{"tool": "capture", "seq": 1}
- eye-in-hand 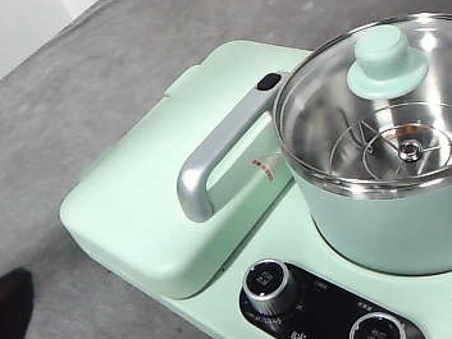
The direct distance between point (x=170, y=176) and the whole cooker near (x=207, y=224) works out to 6.9 centimeters.
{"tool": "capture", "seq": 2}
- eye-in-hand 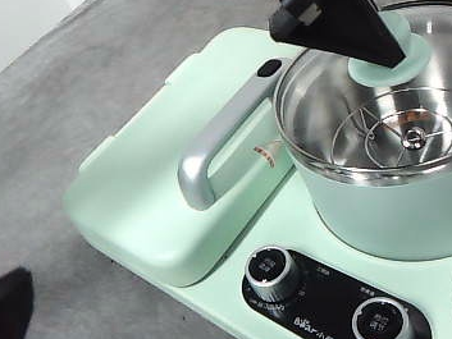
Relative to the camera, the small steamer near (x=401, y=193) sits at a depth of 32.3 centimeters.
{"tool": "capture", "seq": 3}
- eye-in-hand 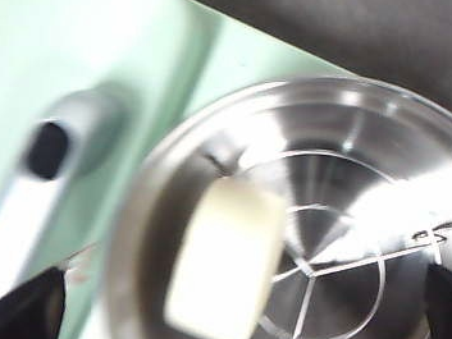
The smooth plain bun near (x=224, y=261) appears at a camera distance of 21.1 centimeters.
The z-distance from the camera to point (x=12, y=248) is 21.9 centimeters.
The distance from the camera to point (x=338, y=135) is 22.1 centimeters.
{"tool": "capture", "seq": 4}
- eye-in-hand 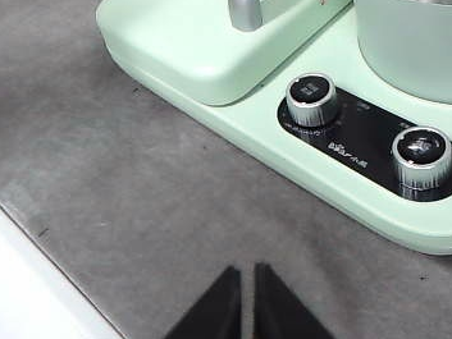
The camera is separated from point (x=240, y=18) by 40.3 centimeters.
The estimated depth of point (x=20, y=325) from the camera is 41.1 centimeters.
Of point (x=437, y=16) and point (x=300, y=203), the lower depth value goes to point (x=437, y=16).
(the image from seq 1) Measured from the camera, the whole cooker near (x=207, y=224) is 42.4 centimeters away.
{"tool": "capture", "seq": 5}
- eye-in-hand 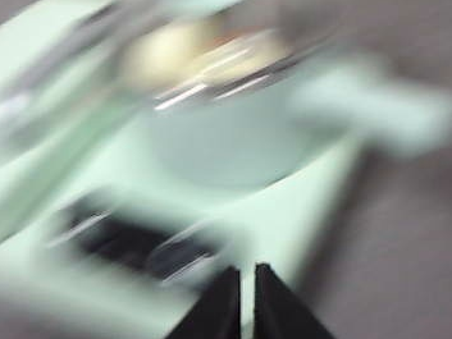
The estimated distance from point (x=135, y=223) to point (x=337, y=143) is 14.8 centimeters.
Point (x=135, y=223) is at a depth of 38.2 centimeters.
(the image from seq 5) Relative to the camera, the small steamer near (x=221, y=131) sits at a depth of 34.4 centimeters.
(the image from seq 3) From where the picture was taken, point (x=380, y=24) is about 32.6 centimeters away.
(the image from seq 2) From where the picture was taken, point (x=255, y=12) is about 75.3 centimeters away.
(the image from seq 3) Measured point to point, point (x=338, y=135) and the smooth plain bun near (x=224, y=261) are 6.5 centimeters apart.
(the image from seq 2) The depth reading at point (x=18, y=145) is 75.0 centimeters.
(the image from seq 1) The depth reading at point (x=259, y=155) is 44.8 centimeters.
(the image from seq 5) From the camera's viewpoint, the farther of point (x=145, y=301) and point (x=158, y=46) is point (x=158, y=46).
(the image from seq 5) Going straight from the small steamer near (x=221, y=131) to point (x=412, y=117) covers 11.0 centimeters.
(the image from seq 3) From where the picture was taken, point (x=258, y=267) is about 21.2 centimeters away.
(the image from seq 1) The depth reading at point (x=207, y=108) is 51.7 centimeters.
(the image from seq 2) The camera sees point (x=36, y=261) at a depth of 59.1 centimeters.
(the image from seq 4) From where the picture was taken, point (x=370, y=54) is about 39.0 centimeters away.
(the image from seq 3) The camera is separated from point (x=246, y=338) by 22.4 centimeters.
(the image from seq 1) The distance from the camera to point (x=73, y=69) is 85.7 centimeters.
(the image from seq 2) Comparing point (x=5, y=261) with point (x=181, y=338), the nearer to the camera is point (x=181, y=338).
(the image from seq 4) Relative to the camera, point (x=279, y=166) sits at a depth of 39.0 centimeters.
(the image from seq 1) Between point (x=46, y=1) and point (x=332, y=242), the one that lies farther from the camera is point (x=46, y=1).
